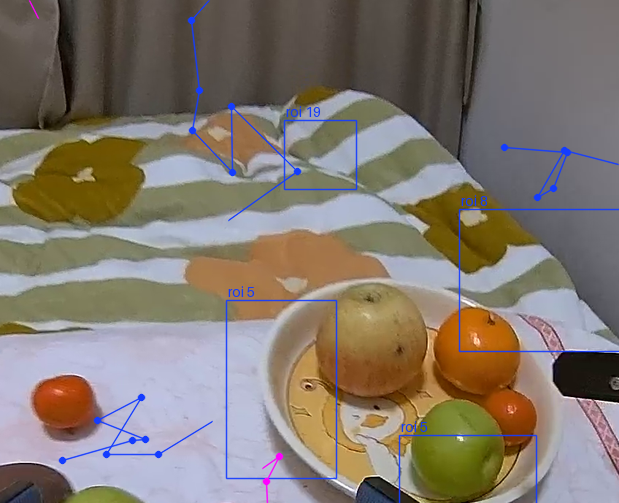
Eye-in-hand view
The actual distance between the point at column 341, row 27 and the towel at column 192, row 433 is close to one hundred twenty-four centimetres.
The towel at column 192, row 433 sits thirty-one centimetres from the camera.
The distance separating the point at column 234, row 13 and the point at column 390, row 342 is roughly one hundred fifteen centimetres.
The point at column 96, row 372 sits thirty-four centimetres from the camera.
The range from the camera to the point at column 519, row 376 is thirty-six centimetres.
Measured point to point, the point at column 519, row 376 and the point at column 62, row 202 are eighty centimetres apart.
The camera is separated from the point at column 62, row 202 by eighty-eight centimetres.
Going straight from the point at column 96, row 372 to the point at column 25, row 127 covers one hundred two centimetres.
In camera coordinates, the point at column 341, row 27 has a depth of one hundred thirty-three centimetres.
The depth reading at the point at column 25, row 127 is one hundred fourteen centimetres.
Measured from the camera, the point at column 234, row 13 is one hundred twenty-four centimetres away.
